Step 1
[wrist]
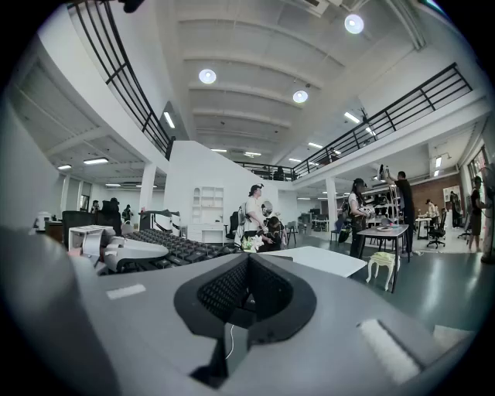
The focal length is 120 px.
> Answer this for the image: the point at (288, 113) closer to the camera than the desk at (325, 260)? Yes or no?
No
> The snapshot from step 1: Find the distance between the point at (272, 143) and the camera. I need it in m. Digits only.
6.85
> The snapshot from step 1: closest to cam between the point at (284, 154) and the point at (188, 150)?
point at (188, 150)
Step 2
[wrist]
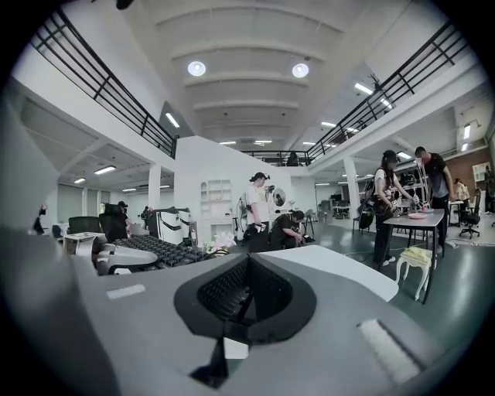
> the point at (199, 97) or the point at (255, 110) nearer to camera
point at (199, 97)
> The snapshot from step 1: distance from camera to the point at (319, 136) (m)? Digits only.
5.15
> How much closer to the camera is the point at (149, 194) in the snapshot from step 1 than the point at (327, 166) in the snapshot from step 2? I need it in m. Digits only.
1.33
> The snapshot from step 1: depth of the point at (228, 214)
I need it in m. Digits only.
3.48
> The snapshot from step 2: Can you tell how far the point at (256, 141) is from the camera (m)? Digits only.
6.86
